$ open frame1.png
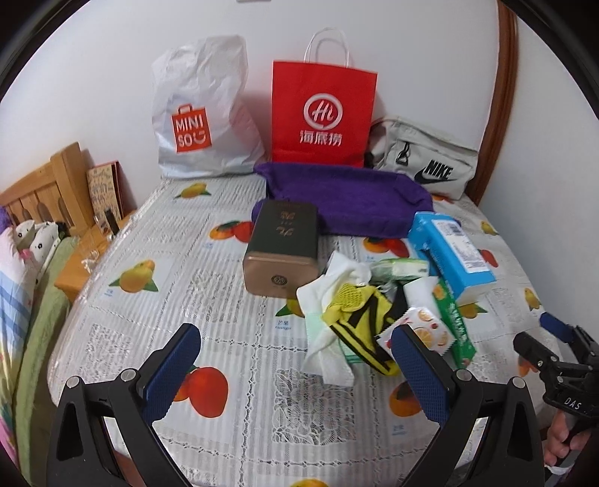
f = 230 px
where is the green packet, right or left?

Right

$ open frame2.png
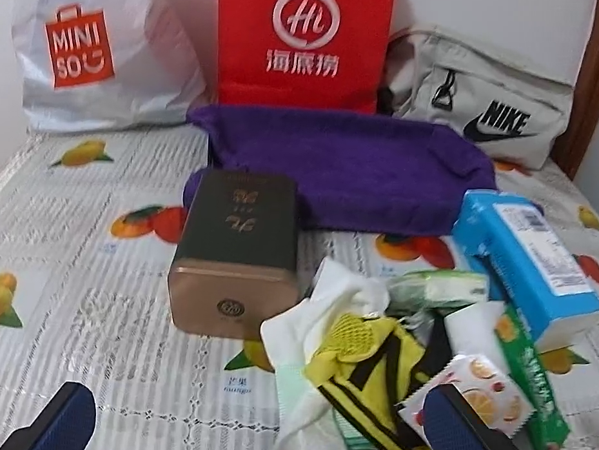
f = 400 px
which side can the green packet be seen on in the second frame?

Right

